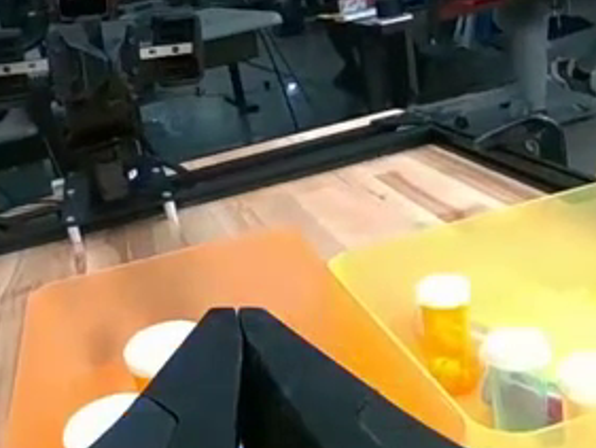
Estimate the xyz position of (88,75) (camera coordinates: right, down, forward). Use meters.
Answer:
(-0.172, -0.122, 0.542)

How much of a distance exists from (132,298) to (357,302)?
0.181 metres

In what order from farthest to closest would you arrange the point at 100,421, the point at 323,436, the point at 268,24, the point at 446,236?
the point at 268,24 > the point at 446,236 > the point at 100,421 > the point at 323,436

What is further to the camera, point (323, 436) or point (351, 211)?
point (351, 211)

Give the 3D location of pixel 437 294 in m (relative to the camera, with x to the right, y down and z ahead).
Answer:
(0.074, 0.038, 0.395)

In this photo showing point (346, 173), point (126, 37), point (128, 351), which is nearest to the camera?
point (128, 351)

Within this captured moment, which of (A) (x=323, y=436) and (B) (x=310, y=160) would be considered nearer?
(A) (x=323, y=436)

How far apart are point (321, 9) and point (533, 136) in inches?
91.04

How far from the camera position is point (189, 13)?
582mm

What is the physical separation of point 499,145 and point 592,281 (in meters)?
0.269

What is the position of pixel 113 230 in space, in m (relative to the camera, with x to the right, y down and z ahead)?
(-0.200, 0.007, 0.723)

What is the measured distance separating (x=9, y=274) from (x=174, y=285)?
266mm

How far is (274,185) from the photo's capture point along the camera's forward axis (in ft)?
2.544

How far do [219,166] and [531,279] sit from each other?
42.7cm

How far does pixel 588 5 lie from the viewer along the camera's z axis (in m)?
3.001

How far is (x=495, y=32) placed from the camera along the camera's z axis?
345.5cm

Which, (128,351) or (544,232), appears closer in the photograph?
(128,351)

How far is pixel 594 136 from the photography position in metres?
3.357

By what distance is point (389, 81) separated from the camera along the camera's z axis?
2980 millimetres

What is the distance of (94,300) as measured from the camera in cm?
45.6

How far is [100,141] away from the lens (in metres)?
0.721

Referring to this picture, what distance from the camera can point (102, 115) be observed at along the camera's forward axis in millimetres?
698

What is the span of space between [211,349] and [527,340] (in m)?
0.300
